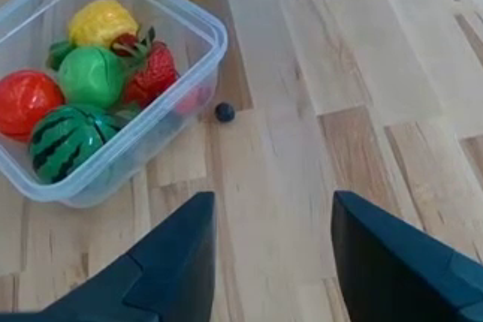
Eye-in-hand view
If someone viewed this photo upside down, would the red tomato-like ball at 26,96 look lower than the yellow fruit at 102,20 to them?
no

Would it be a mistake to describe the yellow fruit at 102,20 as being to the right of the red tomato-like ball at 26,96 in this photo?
no

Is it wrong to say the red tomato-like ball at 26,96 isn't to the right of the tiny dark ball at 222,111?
no

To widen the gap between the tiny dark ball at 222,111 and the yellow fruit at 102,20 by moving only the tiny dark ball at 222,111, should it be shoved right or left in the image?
right

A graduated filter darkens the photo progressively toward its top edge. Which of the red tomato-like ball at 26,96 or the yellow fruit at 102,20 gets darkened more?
the yellow fruit

